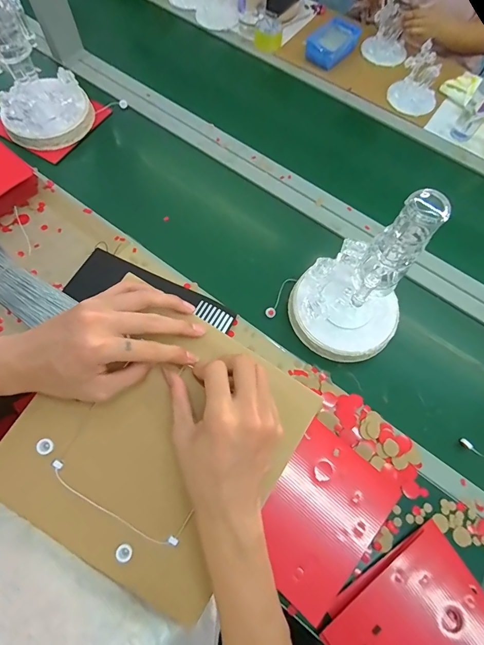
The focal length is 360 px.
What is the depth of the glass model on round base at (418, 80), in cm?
92.8
